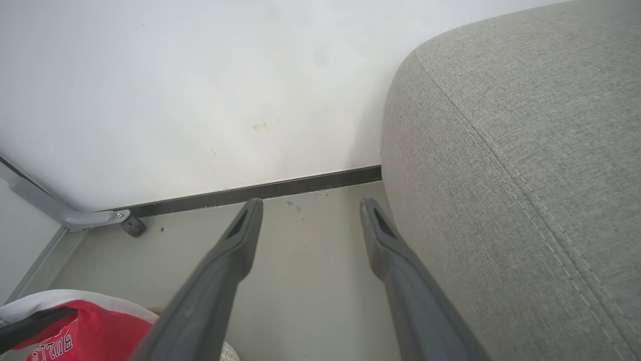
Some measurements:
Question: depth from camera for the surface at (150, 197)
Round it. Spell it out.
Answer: sixty-five centimetres

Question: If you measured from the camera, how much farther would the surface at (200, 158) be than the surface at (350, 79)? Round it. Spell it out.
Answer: thirteen centimetres

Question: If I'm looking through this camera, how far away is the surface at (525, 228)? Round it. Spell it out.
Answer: thirteen centimetres

